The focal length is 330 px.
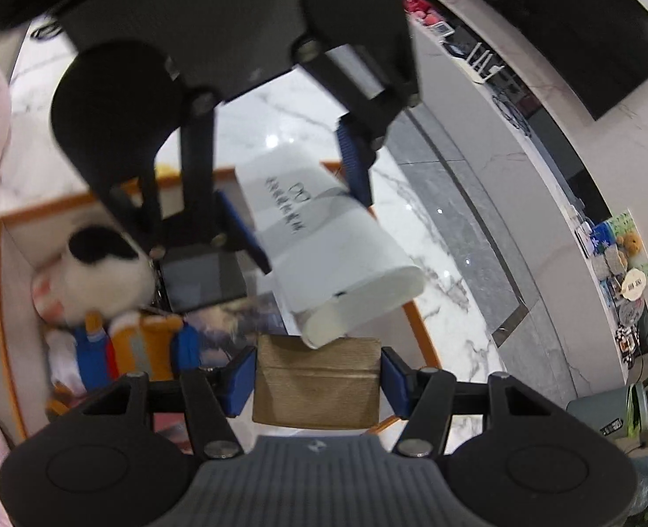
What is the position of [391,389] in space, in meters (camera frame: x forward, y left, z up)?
(0.109, -0.024, -0.044)

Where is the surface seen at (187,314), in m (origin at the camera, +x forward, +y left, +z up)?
(0.250, 0.111, -0.041)

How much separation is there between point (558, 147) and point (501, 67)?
1.680 feet

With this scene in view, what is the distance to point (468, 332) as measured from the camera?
431 millimetres

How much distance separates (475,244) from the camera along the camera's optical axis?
4.057 ft

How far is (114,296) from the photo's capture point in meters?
0.190

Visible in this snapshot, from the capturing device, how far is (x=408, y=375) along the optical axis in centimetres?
9.8

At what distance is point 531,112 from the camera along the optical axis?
1.339 meters

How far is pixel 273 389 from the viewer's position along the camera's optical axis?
0.403ft

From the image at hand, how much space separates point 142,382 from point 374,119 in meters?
0.183

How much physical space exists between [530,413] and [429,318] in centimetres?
35.5

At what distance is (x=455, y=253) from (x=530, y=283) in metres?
0.547

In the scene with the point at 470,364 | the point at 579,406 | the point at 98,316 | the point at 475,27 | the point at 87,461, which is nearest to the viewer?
the point at 87,461

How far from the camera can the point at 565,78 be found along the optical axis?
1047 mm

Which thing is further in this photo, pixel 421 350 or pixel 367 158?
pixel 421 350

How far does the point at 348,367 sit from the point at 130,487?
9.7cm

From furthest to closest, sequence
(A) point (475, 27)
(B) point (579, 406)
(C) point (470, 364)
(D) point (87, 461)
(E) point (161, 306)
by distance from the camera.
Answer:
(A) point (475, 27), (B) point (579, 406), (C) point (470, 364), (E) point (161, 306), (D) point (87, 461)

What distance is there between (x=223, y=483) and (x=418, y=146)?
4.846 feet

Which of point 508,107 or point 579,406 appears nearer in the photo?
point 579,406

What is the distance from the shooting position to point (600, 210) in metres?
1.194

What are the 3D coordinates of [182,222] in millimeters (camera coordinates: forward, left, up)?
(133, 61, 18)

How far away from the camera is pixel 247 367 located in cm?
11.4
